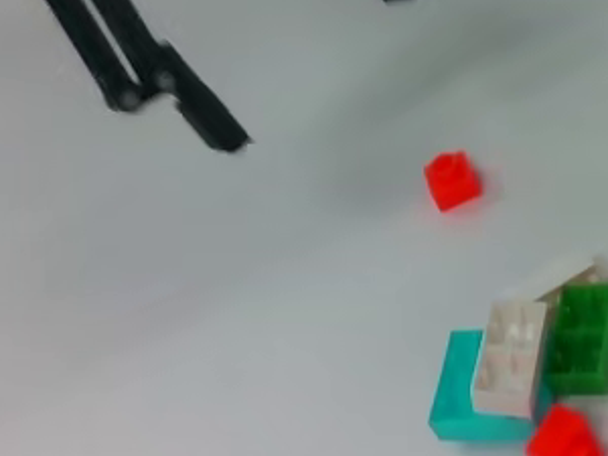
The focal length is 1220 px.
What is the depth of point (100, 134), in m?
0.547
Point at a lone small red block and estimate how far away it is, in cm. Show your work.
Position in the image: (450, 181)
Endpoints: (439, 154), (464, 203)
Span in pixels = √((464 − 439)² + (203 − 154)²) = 55 px
Actual span ≈ 1.9 cm
Distance from the camera = focal length × actual span ÷ span in pixels = 1220 × 1.9 ÷ 55 = 42.1 cm
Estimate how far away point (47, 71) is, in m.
0.611
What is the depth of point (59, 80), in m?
0.599
